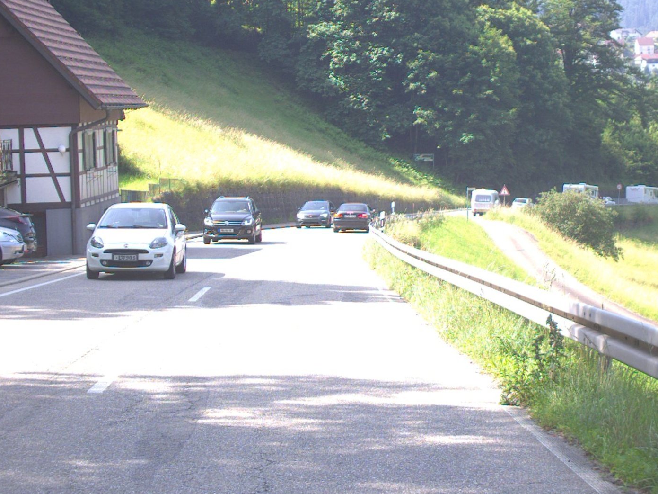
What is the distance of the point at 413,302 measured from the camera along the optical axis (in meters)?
24.8

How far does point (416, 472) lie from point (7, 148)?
110 ft

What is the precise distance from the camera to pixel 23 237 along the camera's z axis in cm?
3528

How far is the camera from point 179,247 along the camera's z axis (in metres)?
31.4

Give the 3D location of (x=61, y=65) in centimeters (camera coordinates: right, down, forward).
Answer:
(-713, -479, 4316)

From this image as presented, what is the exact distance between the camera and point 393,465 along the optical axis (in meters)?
9.63

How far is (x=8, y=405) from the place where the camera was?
483 inches

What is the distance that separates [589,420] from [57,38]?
110 ft

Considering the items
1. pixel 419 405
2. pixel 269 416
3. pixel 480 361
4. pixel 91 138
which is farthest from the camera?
pixel 91 138

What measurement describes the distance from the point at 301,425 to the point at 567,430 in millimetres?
1838

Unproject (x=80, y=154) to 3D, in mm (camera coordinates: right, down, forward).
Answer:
(-6676, -2475, 43420)

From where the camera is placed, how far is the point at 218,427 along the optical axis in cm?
1117

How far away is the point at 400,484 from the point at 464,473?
0.57 m

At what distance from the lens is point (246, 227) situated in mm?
56383

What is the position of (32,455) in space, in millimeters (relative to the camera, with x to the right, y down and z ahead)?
(-1799, 1259, 9858)

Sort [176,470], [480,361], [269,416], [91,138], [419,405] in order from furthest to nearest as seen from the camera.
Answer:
[91,138] > [480,361] > [419,405] > [269,416] > [176,470]

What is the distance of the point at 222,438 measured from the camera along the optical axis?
34.8 ft

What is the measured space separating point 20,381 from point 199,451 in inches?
168

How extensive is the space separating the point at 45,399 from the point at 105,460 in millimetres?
2992

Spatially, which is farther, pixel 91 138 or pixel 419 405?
pixel 91 138

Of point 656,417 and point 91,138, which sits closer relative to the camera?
point 656,417

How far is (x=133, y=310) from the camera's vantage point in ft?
74.0

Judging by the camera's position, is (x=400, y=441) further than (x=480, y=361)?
No
